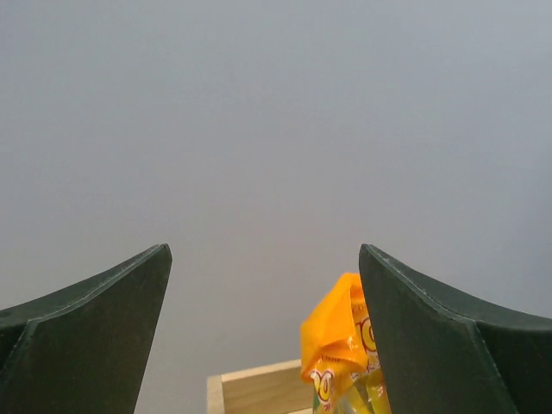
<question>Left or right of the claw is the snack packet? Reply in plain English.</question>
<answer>Right.</answer>
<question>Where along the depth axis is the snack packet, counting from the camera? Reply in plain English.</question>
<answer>I'd say 0.22 m.</answer>
